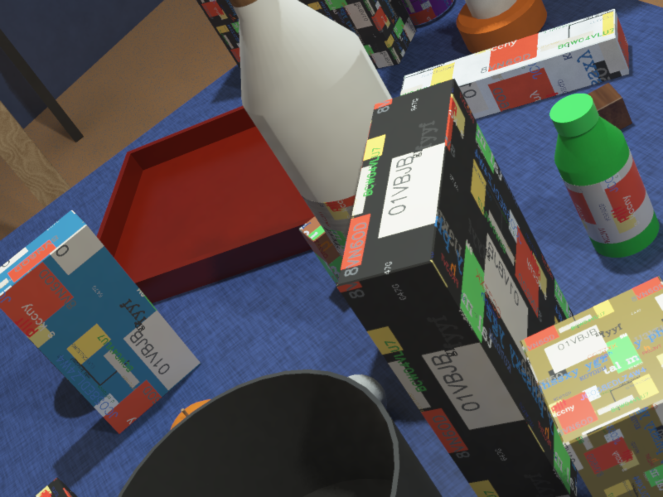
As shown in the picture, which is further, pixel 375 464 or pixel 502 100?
pixel 502 100

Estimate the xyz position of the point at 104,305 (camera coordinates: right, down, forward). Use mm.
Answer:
(-182, 45, 874)

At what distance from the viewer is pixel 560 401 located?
45.6 centimetres

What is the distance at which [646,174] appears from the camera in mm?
845

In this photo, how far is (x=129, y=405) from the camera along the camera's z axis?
917mm

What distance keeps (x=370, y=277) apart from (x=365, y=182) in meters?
0.081

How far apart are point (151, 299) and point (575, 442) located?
2.166 ft

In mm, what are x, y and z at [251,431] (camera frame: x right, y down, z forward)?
(-53, 122, 726)

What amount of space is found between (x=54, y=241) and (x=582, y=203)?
40.0 cm

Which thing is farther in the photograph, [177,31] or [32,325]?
[177,31]

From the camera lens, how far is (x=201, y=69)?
3467 millimetres

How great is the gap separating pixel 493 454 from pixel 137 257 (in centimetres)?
57.3

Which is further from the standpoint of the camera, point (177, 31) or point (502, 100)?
point (177, 31)

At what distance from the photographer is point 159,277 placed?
3.350ft

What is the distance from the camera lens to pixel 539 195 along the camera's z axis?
88.8 cm

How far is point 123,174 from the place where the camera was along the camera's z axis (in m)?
1.207

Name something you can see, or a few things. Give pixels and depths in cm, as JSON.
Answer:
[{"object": "box", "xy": [93, 321], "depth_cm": 87.4}]

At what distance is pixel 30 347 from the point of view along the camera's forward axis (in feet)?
3.584
